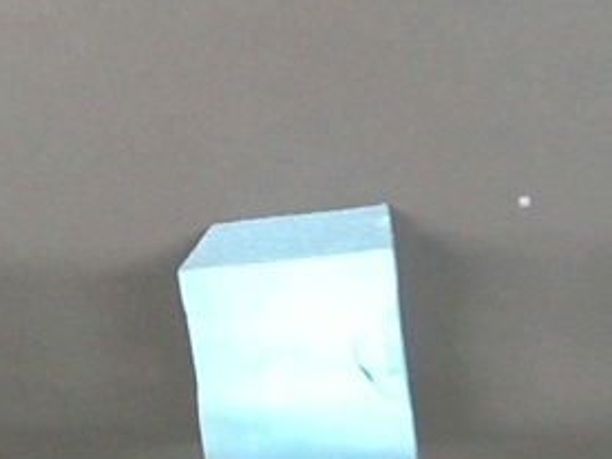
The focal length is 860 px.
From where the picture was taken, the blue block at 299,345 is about 21.8 centimetres away.
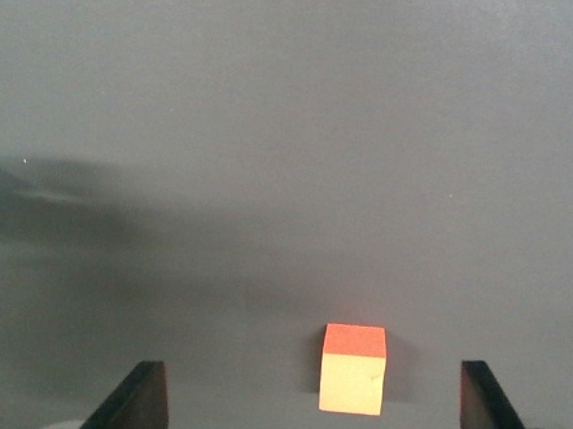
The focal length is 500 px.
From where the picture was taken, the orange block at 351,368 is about 47.0 centimetres away.
